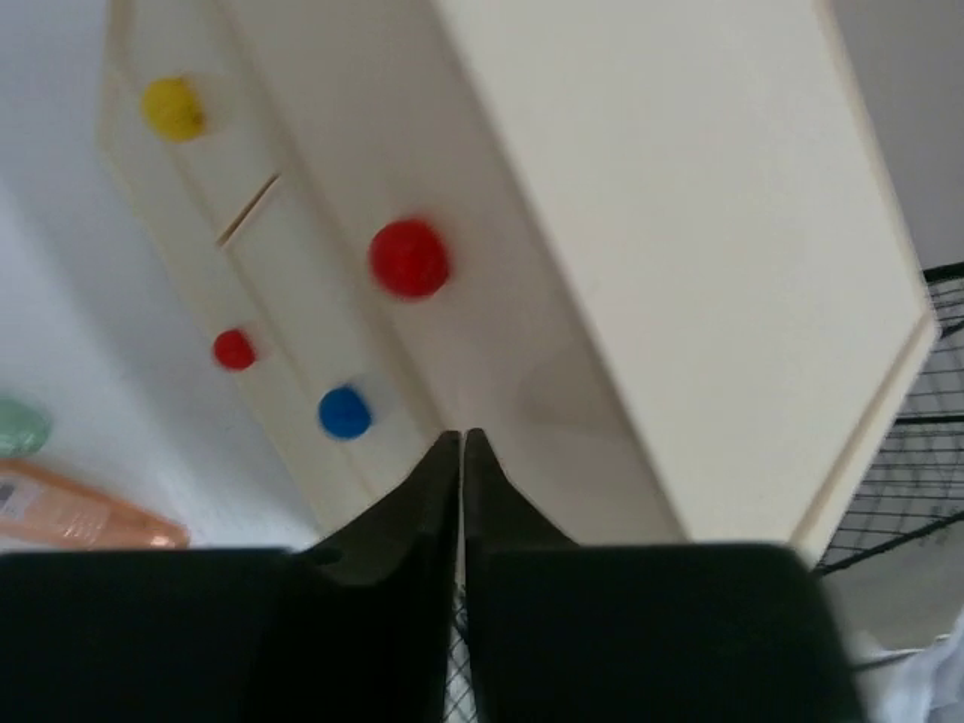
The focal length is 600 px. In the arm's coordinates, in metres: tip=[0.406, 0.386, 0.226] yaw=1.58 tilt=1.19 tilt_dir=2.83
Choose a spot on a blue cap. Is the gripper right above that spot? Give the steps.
Blue cap: at (342, 410)
Where the gripper would land: (241, 467)
Offset right in the picture ≈ -0.003 m
Offset up in the picture ≈ 0.015 m
Picture right, in the arm's axes = (cos(yaw), sin(yaw)) = (cos(1.58), sin(1.58)) = (-0.009, 1.000)
Picture up, in the arm's axes = (-sin(yaw), cos(yaw)) = (-1.000, -0.009)
Move = offset right · picture right + offset up · picture up = -0.003 · (-0.009, 1.000) + 0.015 · (-1.000, -0.009) = (-0.015, -0.003) m
Target = tip + move = (0.406, 0.386) + (-0.015, -0.003) = (0.391, 0.383) m
Length of the move = √((-0.015)² + (-0.003)²) = 0.015 m
Lined up (within 0.02 m)? 0.015 < 0.02, so yes
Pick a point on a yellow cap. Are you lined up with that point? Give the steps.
Yellow cap: at (172, 109)
Where the gripper would land: (241, 467)
Offset right in the picture ≈ -0.064 m
Offset up in the picture ≈ 0.103 m
Picture right, in the arm's axes = (cos(yaw), sin(yaw)) = (cos(1.58), sin(1.58)) = (-0.009, 1.000)
Picture up, in the arm's axes = (-sin(yaw), cos(yaw)) = (-1.000, -0.009)
Move = offset right · picture right + offset up · picture up = -0.064 · (-0.009, 1.000) + 0.103 · (-1.000, -0.009) = (-0.102, -0.065) m
Target = tip + move = (0.406, 0.386) + (-0.102, -0.065) = (0.304, 0.321) m
Length of the move = √((-0.102)² + (-0.065)²) = 0.121 m
Lined up (within 0.02 m)? 0.121 ≥ 0.02, so no
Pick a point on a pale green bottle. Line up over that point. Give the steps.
Pale green bottle: at (24, 428)
Where the gripper would land: (241, 467)
Offset right in the picture ≈ -0.089 m
Offset up in the picture ≈ 0.015 m
Picture right, in the arm's axes = (cos(yaw), sin(yaw)) = (cos(1.58), sin(1.58)) = (-0.009, 1.000)
Picture up, in the arm's axes = (-sin(yaw), cos(yaw)) = (-1.000, -0.009)
Move = offset right · picture right + offset up · picture up = -0.089 · (-0.009, 1.000) + 0.015 · (-1.000, -0.009) = (-0.014, -0.089) m
Target = tip + move = (0.406, 0.386) + (-0.014, -0.089) = (0.392, 0.297) m
Length of the move = √((-0.014)² + (-0.089)²) = 0.090 m
Lined up to begin with (within 0.02 m)? 0.090 ≥ 0.02, so no
